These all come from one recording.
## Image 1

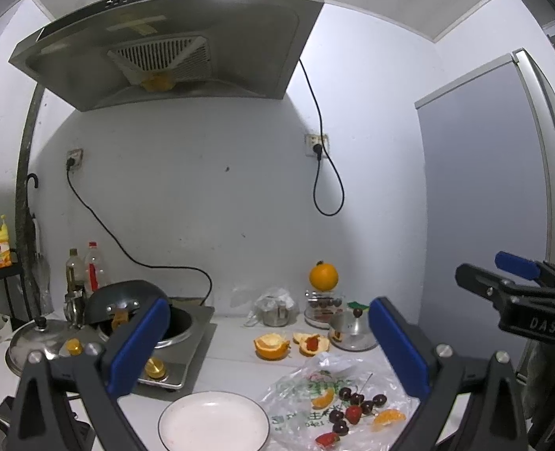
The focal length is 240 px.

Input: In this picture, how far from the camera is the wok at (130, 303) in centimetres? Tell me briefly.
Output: Its depth is about 51.6 centimeters.
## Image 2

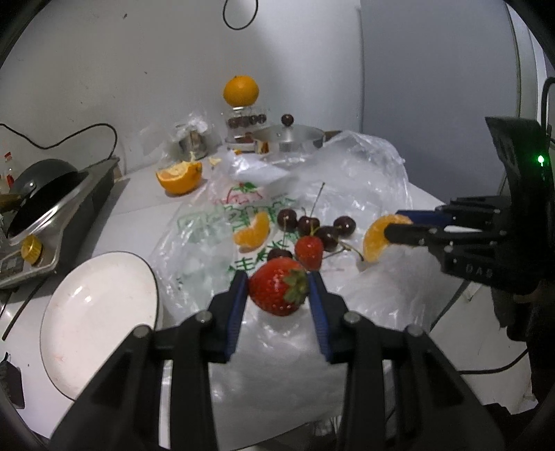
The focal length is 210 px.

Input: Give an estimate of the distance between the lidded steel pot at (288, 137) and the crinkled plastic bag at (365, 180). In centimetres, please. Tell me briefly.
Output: It's about 21.6 centimeters.
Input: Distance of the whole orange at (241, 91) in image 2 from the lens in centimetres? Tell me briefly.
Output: Around 45.1 centimeters.
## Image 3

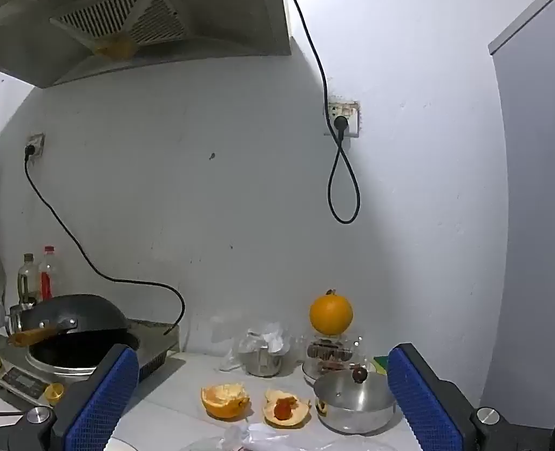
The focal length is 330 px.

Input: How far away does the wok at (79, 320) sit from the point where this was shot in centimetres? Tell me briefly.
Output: Roughly 61.9 centimeters from the viewpoint.
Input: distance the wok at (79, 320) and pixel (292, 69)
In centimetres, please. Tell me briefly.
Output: That's roughly 81.9 centimeters.
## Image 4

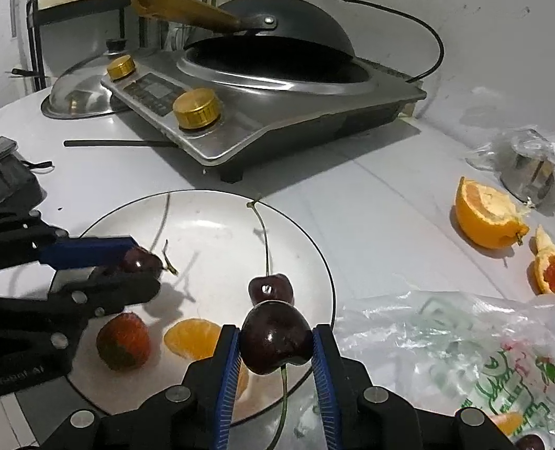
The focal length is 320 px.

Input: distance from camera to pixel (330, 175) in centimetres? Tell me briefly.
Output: Approximately 36.0 centimeters.
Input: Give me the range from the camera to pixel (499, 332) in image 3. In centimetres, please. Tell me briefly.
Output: Maybe 56.6 centimeters.
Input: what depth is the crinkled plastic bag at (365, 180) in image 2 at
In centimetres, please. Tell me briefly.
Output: Approximately 27.2 centimeters.
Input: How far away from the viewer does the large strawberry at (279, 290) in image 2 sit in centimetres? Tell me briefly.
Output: 10.2 centimeters from the camera.
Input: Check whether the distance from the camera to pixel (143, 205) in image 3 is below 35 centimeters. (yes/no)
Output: no
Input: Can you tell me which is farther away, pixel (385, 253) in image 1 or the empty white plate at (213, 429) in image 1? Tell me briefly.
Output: Pixel (385, 253) in image 1.
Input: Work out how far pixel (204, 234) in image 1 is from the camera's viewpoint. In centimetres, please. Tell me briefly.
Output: It's 82.0 centimeters away.
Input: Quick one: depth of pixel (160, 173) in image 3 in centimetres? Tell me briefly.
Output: I'd estimate 86.7 centimeters.
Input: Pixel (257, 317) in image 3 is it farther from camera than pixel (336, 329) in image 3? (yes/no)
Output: yes
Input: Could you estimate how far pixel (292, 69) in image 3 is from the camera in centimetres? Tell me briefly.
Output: The camera is 83.4 centimeters from pixel (292, 69) in image 3.
